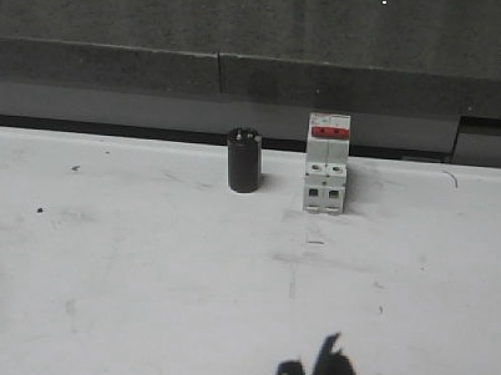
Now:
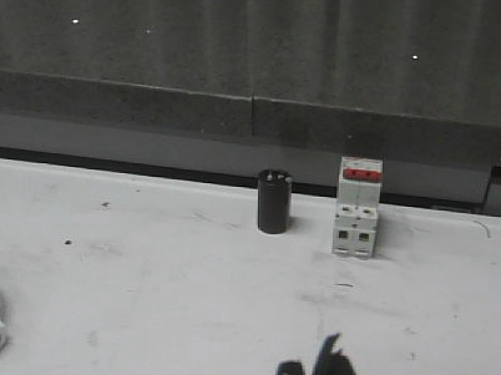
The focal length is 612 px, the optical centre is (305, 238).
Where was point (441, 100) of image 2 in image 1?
[409, 50]
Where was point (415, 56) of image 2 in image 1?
[385, 1]
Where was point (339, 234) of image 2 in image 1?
[309, 192]
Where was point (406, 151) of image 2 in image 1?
[375, 104]
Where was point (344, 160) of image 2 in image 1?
[313, 116]
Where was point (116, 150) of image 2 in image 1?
[83, 110]
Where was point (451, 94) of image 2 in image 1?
[419, 42]
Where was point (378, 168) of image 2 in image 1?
[346, 125]
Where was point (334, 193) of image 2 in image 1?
[304, 149]
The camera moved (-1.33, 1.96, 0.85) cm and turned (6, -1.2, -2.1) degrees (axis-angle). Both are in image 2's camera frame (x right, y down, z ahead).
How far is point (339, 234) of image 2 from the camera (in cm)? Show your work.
In image 1: (309, 192)
Lens distortion: small
With the camera's turn undone = (309, 192) rotated by (-6, 1.2, 2.1) degrees = (322, 257)
Parallax in y = 257 - 234 = 23 px
Pixels from centre = 257 - 238 = 19 px
Depth = (focal length * move down - pixels from centre * move ahead) / parallax = (612 * 1.96 - 19 * 0.85) / 23 = (1199.52 - 16.15) / 23 = 1183.37 / 23 = 51.5 cm
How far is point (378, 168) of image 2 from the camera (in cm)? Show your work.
In image 1: (346, 125)
Lens distortion: small
With the camera's turn undone = (346, 125) rotated by (-6, 1.2, 2.1) degrees = (361, 192)
Parallax in y = 192 - 168 = 24 px
Pixels from centre = 192 - 238 = -46 px
Depth = (focal length * move down - pixels from centre * move ahead) / parallax = (612 * 1.96 - (-46) * 0.85) / 24 = (1199.52 - (-39.1)) / 24 = 1238.62 / 24 = 51.6 cm
